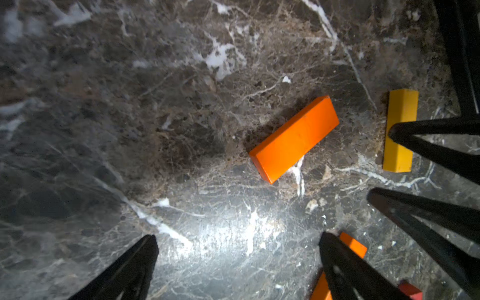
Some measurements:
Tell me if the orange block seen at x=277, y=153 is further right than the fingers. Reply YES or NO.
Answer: YES
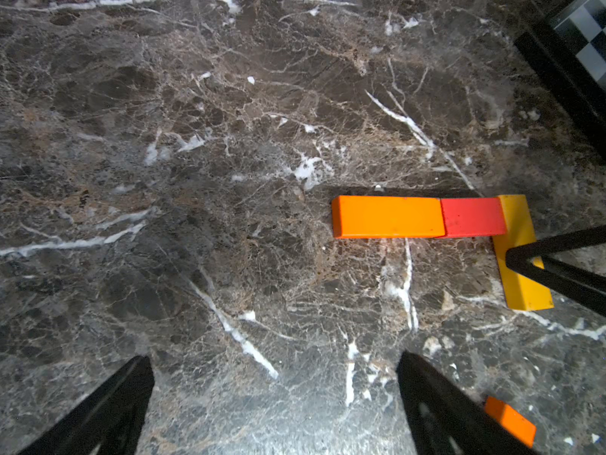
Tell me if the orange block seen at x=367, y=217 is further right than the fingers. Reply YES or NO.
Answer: YES
